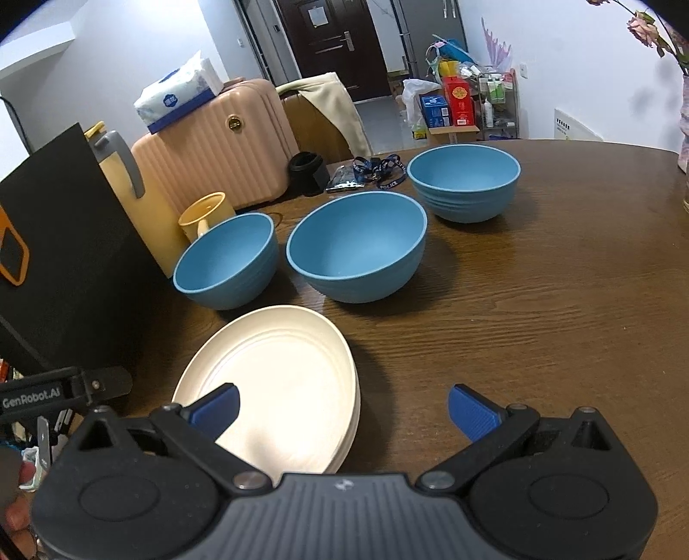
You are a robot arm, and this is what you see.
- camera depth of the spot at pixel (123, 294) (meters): 0.367
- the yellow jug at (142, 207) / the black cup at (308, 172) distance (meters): 0.281
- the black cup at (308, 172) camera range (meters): 0.506
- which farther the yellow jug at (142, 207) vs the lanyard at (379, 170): lanyard
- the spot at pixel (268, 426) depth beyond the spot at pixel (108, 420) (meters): 0.200
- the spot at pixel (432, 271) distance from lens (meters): 0.346
